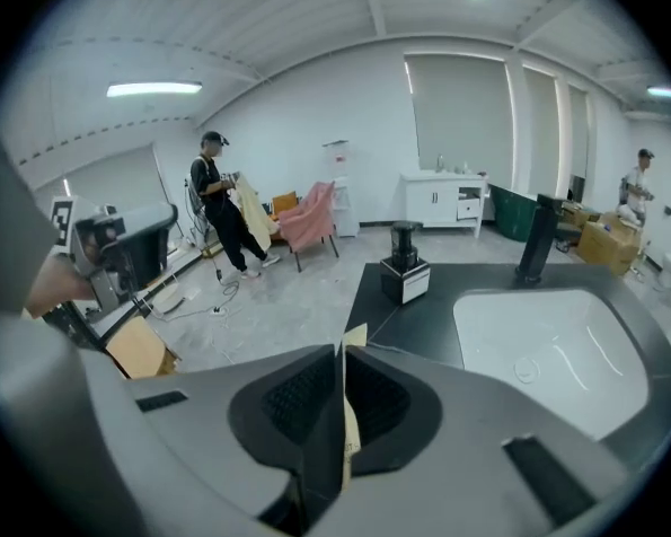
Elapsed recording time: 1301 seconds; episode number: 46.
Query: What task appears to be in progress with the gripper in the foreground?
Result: The gripper appears to be holding a thin, pale yellowish item beside a sink counter.
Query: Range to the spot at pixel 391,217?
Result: 2.64 meters
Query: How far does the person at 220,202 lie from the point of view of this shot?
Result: 1.52 meters
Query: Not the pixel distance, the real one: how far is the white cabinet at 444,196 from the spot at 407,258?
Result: 2.11 meters
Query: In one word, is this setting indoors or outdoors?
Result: Indoors
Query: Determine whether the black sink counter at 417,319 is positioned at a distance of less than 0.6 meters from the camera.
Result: yes
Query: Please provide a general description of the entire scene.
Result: A wide-angle view shows a gripper in front of a dark counter with a white basin, inside a bright room with white walls and a grey floor. People wearing dark caps are visible farther back, near chairs draped with fabric and some cardboard boxes. A white cabinet stands against the far wall near large covered windows.
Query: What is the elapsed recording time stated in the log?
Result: 1301 seconds
